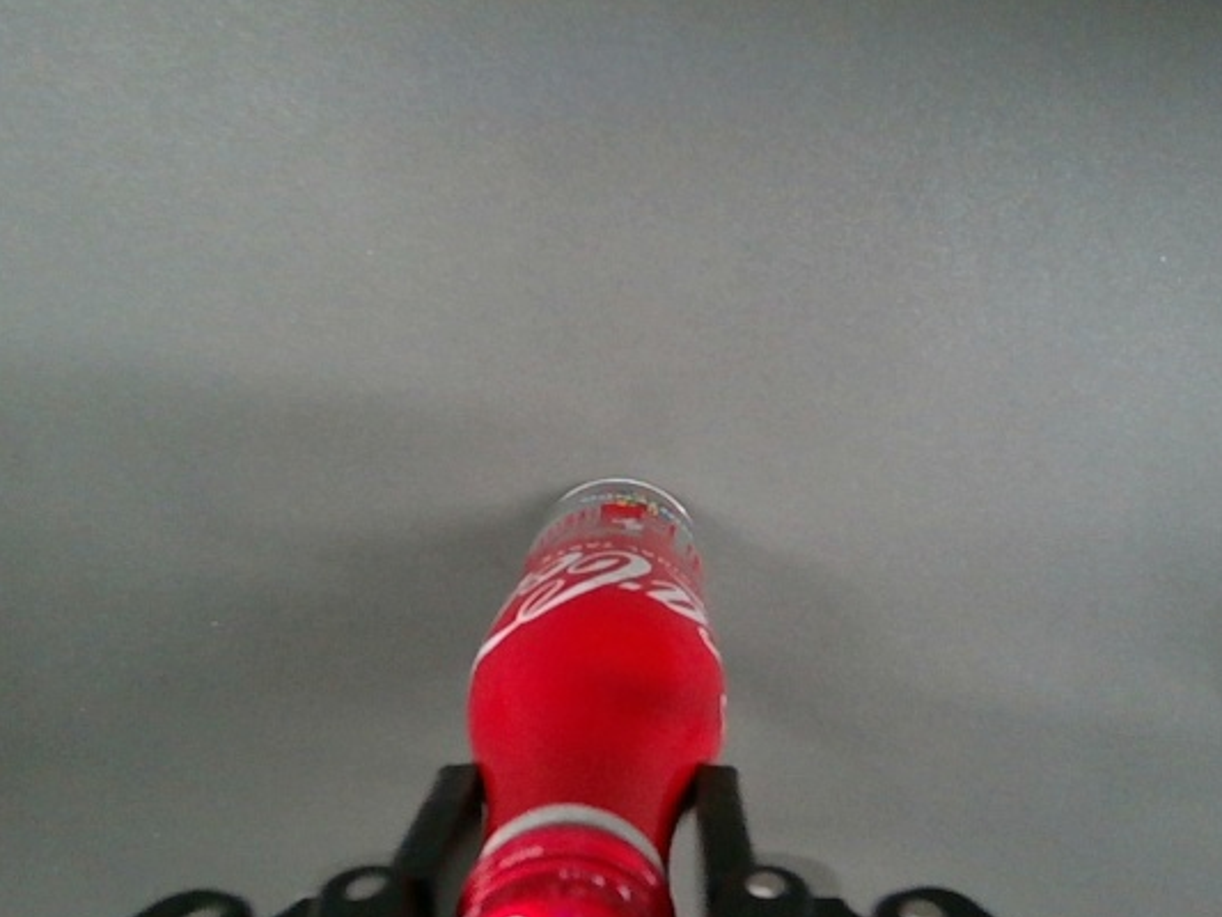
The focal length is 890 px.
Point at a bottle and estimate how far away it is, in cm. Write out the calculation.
Pixel: (594, 750)
Opposite edges: (474, 763), (693, 782)
Size in pixels = √((693 - 474)² + (782 - 763)²) = 220 px
Real size ≈ 3.7 cm
Depth = focal length × real size / size in pixels = 890 × 3.7 / 220 = 15.0 cm
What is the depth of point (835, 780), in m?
0.302
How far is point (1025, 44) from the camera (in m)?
0.249
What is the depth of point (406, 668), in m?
0.293
